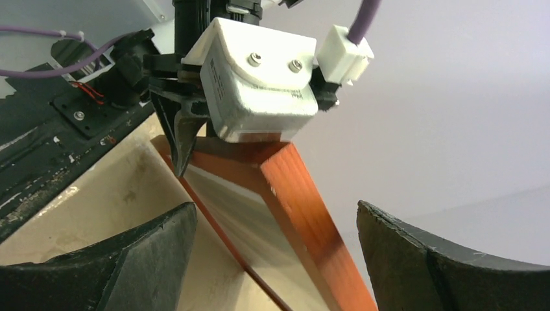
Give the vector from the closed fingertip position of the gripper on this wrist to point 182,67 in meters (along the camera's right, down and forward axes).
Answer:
(-0.051, -0.076, 0.003)

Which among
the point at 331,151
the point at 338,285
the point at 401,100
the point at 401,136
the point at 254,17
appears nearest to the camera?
the point at 338,285

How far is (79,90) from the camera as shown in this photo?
42.9cm

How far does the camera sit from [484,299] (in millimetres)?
56

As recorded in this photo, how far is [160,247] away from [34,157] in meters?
0.377

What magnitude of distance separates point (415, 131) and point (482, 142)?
16.8cm

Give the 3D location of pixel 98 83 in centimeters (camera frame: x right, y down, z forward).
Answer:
(-29.4, -12.4, 45.2)

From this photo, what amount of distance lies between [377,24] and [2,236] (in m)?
0.702

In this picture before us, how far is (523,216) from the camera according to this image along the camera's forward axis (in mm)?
786

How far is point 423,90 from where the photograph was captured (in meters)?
0.663

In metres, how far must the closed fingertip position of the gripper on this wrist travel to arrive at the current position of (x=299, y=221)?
0.022

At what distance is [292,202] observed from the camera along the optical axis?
12.7 centimetres

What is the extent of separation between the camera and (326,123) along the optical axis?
2.523 ft

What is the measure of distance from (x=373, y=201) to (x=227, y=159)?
0.829 m

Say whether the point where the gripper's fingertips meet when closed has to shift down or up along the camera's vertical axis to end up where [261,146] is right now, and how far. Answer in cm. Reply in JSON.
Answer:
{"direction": "up", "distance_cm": 3.2}

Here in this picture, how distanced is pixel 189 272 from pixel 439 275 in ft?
1.606

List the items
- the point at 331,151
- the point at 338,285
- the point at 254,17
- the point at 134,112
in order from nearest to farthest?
the point at 338,285
the point at 254,17
the point at 134,112
the point at 331,151

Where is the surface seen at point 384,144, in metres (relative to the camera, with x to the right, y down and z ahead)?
(0.286, -0.040, 0.769)

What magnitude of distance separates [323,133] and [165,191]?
451 millimetres

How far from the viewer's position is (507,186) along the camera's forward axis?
76.8 cm

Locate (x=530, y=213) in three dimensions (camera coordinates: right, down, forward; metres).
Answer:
(0.699, 0.151, 0.777)

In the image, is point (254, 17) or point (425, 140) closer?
point (254, 17)

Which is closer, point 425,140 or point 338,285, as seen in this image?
point 338,285

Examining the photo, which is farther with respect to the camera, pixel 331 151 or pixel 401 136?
pixel 331 151

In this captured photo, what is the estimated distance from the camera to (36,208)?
1.121 feet

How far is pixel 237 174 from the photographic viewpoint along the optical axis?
0.495 ft

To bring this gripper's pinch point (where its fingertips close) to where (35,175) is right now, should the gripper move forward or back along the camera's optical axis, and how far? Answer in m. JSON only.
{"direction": "forward", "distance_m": 0.205}
